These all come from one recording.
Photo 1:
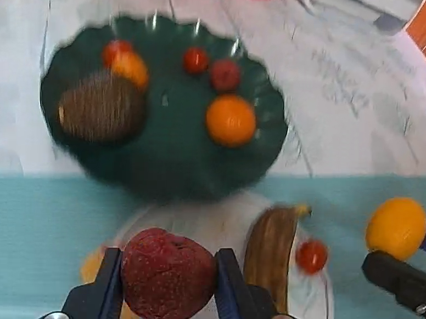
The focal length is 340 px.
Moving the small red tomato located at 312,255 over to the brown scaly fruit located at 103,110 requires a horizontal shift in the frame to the left.
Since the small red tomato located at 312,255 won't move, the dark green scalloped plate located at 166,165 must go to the right in the image to meet it.
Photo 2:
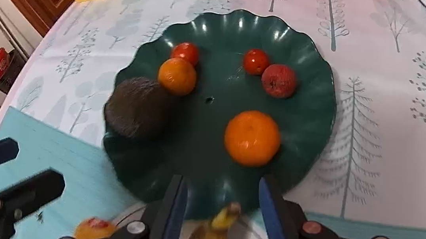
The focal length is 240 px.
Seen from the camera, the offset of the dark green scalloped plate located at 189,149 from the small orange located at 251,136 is 5.3 centimetres to the left, 1.5 centimetres down and 4.3 centimetres forward.
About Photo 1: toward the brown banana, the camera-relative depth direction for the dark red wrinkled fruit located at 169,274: farther
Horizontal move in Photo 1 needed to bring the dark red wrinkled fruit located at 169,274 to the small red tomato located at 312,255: right.
